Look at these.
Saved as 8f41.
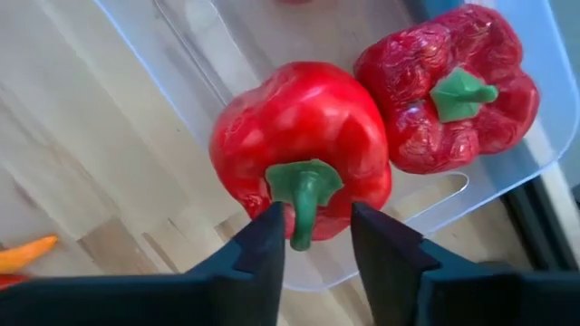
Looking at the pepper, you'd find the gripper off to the left in this shot.
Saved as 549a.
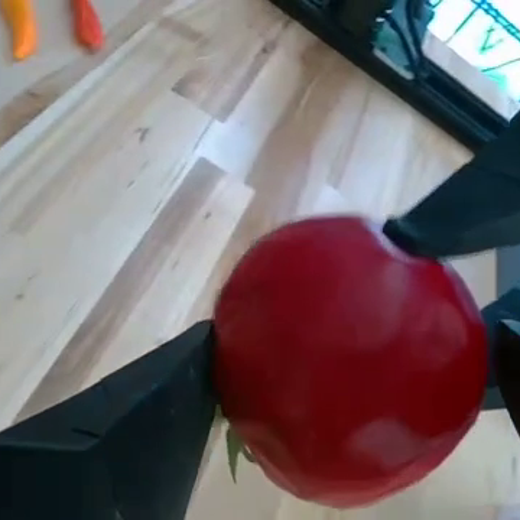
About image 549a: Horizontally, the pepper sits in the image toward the left.
